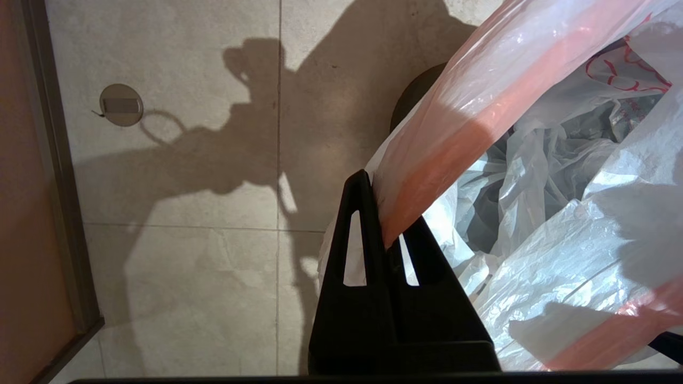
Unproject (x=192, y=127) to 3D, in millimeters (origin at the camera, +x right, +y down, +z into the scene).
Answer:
(-215, -99, 517)

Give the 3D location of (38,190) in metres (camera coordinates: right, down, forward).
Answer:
(-0.408, -0.005, 0.477)

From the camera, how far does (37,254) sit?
1.567 feet

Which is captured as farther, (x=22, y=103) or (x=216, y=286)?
(x=216, y=286)

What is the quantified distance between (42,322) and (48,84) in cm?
33.6

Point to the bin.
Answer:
[413, 96]

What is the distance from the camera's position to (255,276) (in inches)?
23.28

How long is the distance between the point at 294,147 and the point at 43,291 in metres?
0.408

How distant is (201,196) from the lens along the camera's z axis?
1.798 ft

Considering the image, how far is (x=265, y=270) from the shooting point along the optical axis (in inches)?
23.18

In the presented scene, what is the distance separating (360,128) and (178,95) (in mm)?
269

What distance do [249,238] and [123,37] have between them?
33.8 centimetres

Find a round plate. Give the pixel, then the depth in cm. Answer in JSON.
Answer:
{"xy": [121, 104], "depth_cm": 50.3}

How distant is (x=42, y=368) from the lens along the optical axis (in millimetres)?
496

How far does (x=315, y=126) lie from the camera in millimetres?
524

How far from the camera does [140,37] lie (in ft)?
1.571

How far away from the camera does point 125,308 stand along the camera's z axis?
59.9 cm

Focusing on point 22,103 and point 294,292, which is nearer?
point 22,103
